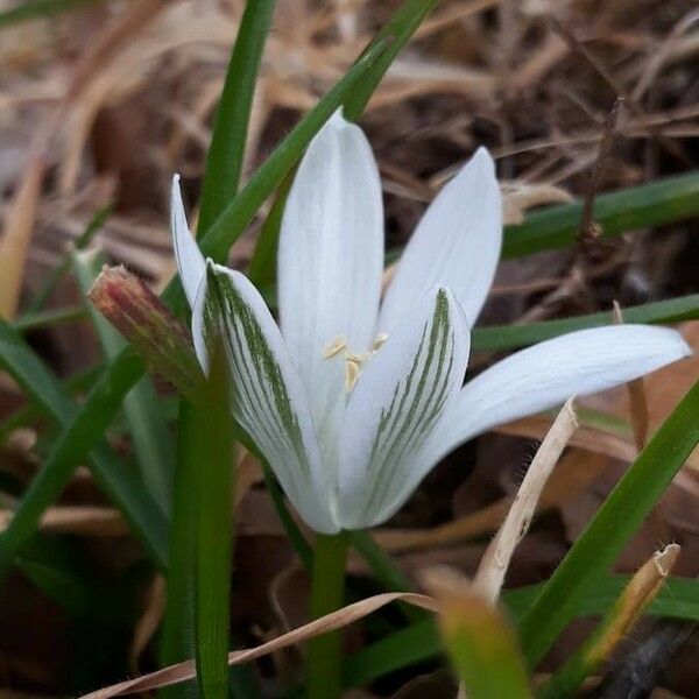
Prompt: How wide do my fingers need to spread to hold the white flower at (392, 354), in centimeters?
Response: 2.5 cm

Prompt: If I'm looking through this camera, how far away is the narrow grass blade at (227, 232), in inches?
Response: 3.4 in

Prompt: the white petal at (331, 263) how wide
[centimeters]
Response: 0.6 cm

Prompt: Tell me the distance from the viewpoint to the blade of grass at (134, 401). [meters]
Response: 0.099 m

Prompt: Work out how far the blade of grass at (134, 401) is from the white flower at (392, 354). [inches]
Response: 1.2 in

